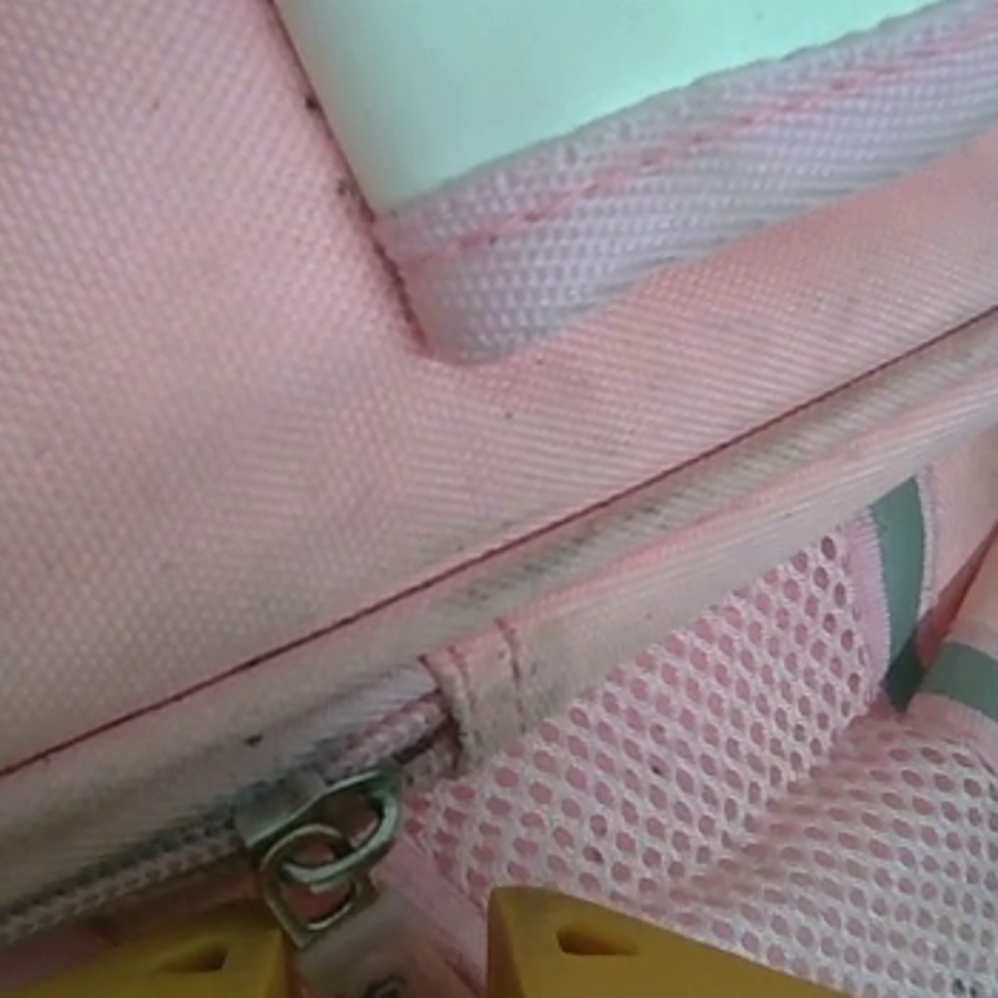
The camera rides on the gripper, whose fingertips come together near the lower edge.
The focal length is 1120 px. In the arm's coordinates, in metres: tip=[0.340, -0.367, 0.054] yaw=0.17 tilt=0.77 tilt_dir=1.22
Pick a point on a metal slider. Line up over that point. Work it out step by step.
Metal slider: pixel (323, 842)
Where the gripper would land: (400, 956)
Offset right in the picture ≈ -0.011 m
Offset up in the picture ≈ 0.010 m
Picture right, in the arm's axes = (cos(yaw), sin(yaw)) = (cos(0.17), sin(0.17)) = (0.986, 0.169)
Picture up, in the arm's axes = (-sin(yaw), cos(yaw)) = (-0.169, 0.986)
Move = offset right × picture right + offset up × picture up = -0.011 × (0.986, 0.169) + 0.010 × (-0.169, 0.986) = (-0.013, 0.008) m
Target = tip + move = (0.340, -0.367) + (-0.013, 0.008) = (0.327, -0.359) m
Distance to move = √((-0.013)² + 0.008²) = 0.015 m
Lined up already (within 0.02 m)? 0.015 < 0.02, so yes
